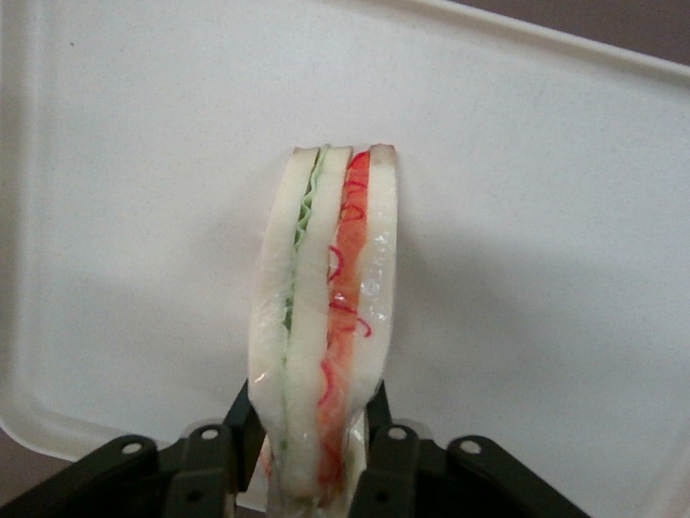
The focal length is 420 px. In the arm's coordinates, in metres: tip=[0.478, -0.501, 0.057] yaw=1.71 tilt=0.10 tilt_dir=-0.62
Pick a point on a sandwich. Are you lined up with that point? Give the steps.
Sandwich: pixel (329, 303)
Spot straight below the gripper: (316, 398)
Offset right in the picture ≈ 0.007 m
Offset up in the picture ≈ 0.044 m
Picture right, in the arm's axes = (cos(yaw), sin(yaw)) = (cos(1.71), sin(1.71)) = (-0.139, 0.990)
Picture up, in the arm's axes = (-sin(yaw), cos(yaw)) = (-0.990, -0.139)
Move = offset right · picture right + offset up · picture up = 0.007 · (-0.139, 0.990) + 0.044 · (-0.990, -0.139) = (-0.045, 0.001) m
Target = tip + move = (0.478, -0.501) + (-0.045, 0.001) = (0.433, -0.500) m
Length of the move = √((-0.045)² + 0.001²) = 0.045 m
Lined up (within 0.02 m)? 0.045 ≥ 0.02, so no
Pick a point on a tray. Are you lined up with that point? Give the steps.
Tray: pixel (540, 270)
Spot straight below the gripper: (316, 398)
Offset right in the picture ≈ 0.101 m
Offset up in the picture ≈ 0.039 m
Picture right, in the arm's axes = (cos(yaw), sin(yaw)) = (cos(1.71), sin(1.71)) = (-0.139, 0.990)
Picture up, in the arm's axes = (-sin(yaw), cos(yaw)) = (-0.990, -0.139)
Move = offset right · picture right + offset up · picture up = 0.101 · (-0.139, 0.990) + 0.039 · (-0.990, -0.139) = (-0.053, 0.095) m
Target = tip + move = (0.478, -0.501) + (-0.053, 0.095) = (0.425, -0.406) m
Length of the move = √((-0.053)² + 0.095²) = 0.109 m
Lined up (within 0.02 m)? 0.109 ≥ 0.02, so no
